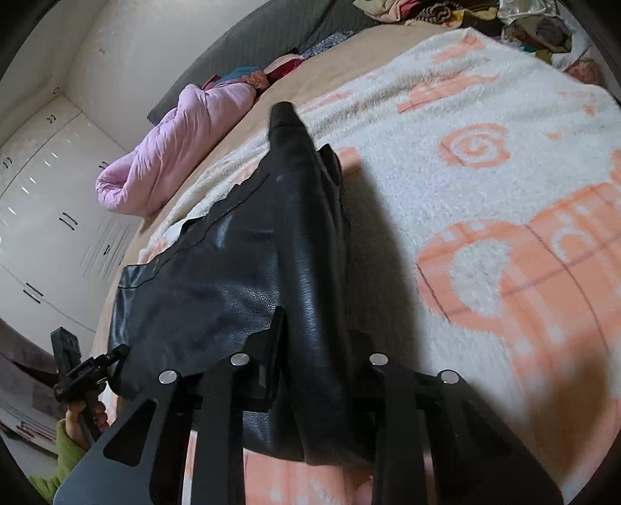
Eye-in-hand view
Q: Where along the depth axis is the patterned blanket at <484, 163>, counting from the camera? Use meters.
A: 0.132 meters
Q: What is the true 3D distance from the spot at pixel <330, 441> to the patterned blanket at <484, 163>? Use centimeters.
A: 19.5 centimeters
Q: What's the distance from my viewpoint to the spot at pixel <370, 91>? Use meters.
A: 0.279 meters
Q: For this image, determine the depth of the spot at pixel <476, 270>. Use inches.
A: 4.2 inches
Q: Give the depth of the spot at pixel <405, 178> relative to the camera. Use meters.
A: 0.174 meters
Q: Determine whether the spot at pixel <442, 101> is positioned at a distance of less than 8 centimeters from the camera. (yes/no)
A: no
